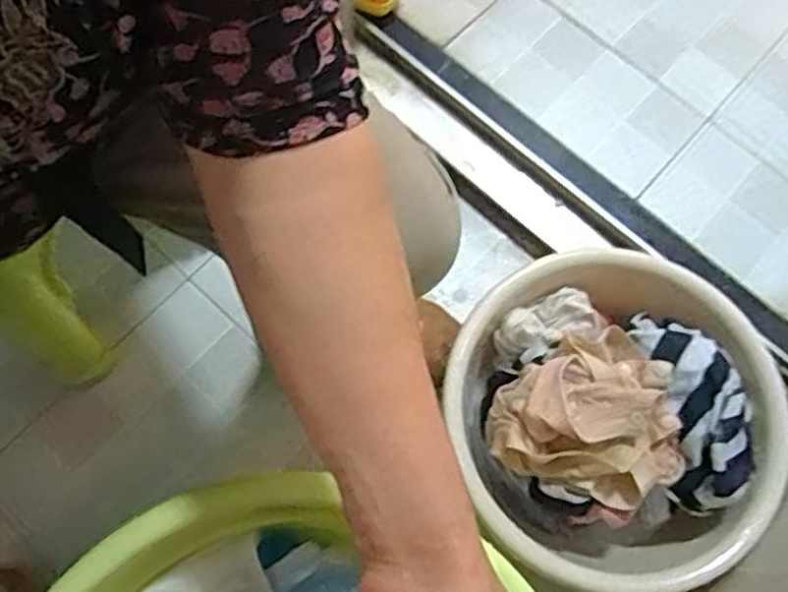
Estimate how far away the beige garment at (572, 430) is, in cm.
66.0
